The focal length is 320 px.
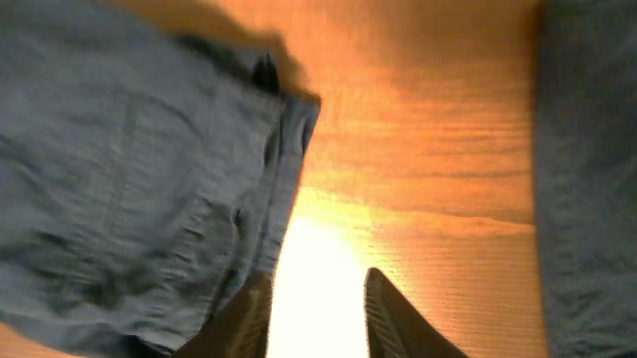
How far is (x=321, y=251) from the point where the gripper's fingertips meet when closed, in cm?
16.7

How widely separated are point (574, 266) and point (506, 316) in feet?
0.20

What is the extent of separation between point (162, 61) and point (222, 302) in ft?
0.68

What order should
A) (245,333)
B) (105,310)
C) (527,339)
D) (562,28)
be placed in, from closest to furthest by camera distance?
(245,333) < (562,28) < (527,339) < (105,310)

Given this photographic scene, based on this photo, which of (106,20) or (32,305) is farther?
(32,305)

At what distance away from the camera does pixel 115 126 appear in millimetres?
272

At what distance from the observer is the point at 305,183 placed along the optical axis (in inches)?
10.11

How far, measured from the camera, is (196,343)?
58mm

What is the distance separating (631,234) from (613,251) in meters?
0.02

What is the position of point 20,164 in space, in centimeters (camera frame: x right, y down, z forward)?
(-26.4, -1.2, 28.6)

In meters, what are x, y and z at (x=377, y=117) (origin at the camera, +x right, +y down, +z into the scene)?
(0.047, -0.045, 0.246)

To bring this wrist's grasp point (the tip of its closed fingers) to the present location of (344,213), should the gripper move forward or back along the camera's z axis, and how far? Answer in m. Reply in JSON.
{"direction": "forward", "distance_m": 0.160}

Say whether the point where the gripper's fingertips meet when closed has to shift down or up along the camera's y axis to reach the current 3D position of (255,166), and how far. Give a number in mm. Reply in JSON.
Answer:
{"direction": "up", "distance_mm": 44}

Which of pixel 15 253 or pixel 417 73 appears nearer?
pixel 417 73

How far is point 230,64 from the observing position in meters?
0.26

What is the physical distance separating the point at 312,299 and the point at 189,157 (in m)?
0.15

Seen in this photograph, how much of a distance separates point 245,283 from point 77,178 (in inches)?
6.86

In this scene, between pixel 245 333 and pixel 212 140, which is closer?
pixel 245 333

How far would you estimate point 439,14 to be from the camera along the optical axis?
234 mm

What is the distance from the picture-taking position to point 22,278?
296 mm

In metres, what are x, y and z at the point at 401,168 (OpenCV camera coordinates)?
(0.066, -0.007, 0.247)

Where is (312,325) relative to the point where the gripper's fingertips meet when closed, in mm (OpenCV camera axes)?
(-3, 88, 172)

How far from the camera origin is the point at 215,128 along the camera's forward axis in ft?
0.86

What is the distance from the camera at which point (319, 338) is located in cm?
26.7

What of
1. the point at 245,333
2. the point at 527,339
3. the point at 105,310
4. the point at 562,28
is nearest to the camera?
the point at 245,333

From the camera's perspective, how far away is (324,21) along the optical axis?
243 mm

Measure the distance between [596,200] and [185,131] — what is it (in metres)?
0.31
